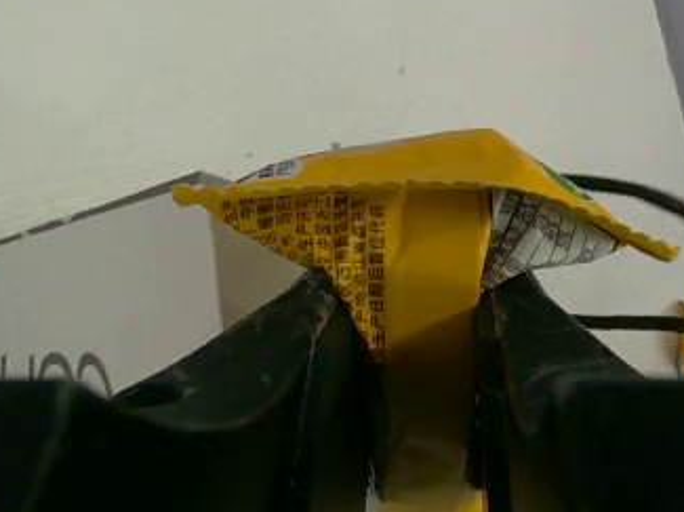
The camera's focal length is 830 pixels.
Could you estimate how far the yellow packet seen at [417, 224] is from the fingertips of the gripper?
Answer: 3.7 centimeters.
